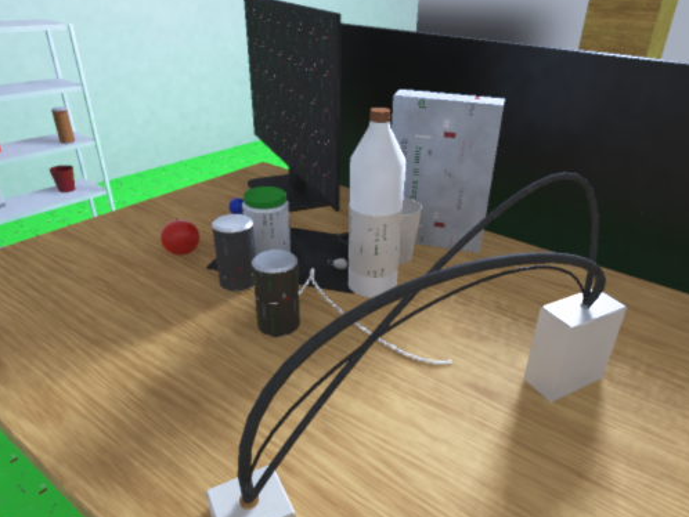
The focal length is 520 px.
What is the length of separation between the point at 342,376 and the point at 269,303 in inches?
10.64

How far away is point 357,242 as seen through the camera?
85.7cm

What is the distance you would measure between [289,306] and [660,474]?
0.523 meters

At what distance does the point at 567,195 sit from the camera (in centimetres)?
116.9

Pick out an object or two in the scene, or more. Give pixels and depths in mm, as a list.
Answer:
- can (234,252): 864 mm
- monitor (296,97): 1115 mm
- box (447,161): 972 mm

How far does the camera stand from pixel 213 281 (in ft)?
3.078

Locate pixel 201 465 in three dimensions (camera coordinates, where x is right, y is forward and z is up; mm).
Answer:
(-163, 593, -235)

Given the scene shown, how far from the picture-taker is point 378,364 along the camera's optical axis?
2.441ft

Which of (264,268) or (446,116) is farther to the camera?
(446,116)

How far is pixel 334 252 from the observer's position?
40.84 inches

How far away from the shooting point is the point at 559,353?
0.642m

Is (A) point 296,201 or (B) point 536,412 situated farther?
(A) point 296,201

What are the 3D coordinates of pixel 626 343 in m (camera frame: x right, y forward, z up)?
(0.444, 0.788, -0.134)

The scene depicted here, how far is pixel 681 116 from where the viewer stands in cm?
97.2

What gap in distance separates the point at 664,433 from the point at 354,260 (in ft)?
1.677

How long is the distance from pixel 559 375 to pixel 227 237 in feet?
1.776

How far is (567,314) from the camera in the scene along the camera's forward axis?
0.639 metres

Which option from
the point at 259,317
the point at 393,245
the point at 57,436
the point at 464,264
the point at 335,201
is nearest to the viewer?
the point at 464,264
